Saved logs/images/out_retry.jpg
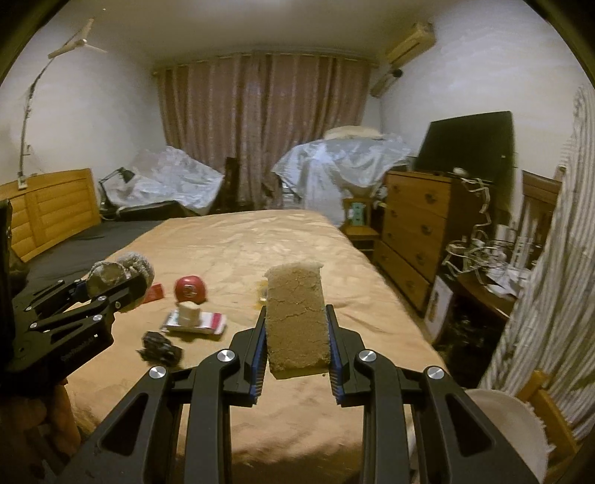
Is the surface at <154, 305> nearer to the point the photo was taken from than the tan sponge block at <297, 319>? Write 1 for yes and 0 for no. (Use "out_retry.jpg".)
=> 0
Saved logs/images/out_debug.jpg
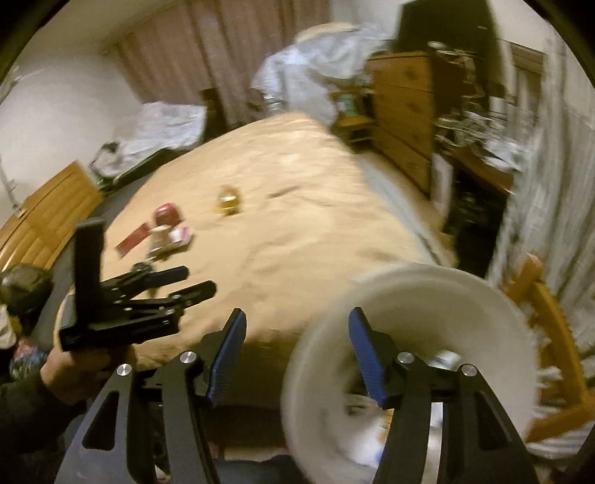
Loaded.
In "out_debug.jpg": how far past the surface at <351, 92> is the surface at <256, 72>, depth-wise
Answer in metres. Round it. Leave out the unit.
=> 0.34
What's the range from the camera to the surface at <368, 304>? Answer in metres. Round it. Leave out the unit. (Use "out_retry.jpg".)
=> 0.47
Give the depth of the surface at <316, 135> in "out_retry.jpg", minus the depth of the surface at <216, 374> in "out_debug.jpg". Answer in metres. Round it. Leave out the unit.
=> 2.42
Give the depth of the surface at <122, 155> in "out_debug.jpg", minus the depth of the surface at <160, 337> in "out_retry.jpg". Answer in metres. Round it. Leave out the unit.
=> 1.24
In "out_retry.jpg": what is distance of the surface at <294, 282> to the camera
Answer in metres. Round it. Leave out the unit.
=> 0.11
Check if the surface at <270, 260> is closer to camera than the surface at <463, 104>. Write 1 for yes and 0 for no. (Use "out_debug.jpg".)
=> 1
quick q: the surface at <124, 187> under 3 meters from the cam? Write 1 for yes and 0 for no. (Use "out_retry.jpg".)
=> 1
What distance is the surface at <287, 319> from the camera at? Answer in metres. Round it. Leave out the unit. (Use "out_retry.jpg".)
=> 0.10
